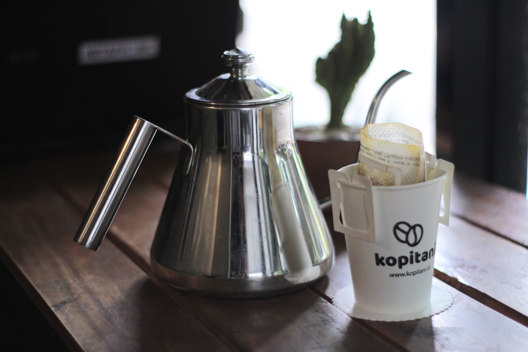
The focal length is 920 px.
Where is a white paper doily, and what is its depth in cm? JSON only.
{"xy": [356, 312], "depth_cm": 65.9}
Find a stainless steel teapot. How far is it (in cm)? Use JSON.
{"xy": [226, 194], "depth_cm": 67.0}
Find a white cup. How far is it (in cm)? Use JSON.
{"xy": [392, 236], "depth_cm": 62.6}
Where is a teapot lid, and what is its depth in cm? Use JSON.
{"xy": [237, 85], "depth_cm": 68.1}
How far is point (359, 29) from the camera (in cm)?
81.7
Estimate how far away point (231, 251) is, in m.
0.662
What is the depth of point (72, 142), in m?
1.082
